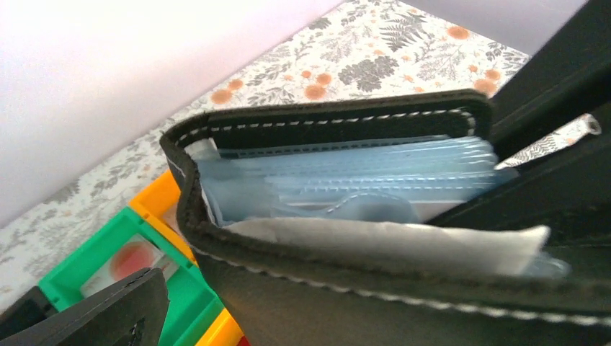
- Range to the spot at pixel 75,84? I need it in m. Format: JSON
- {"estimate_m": 0.434}
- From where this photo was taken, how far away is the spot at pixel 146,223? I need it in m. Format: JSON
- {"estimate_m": 0.378}
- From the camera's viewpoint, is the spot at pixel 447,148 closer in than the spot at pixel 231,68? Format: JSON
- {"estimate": true}
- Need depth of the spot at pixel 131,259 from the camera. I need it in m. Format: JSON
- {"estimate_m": 0.391}
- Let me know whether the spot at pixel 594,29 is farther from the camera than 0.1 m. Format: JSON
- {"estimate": false}
